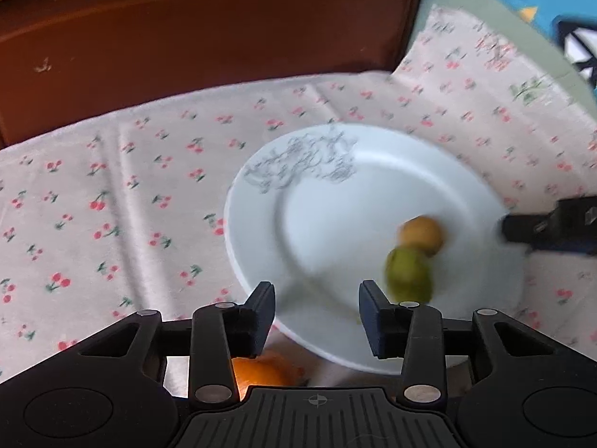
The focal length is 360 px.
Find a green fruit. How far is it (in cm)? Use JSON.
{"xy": [408, 274], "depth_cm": 19.1}
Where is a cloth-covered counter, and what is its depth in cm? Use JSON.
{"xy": [80, 208], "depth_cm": 20.8}
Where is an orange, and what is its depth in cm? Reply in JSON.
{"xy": [264, 371], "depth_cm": 13.9}
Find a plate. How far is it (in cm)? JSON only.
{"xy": [366, 180], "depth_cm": 26.4}
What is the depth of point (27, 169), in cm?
21.9
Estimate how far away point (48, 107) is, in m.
0.230
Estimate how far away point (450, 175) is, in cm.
27.1
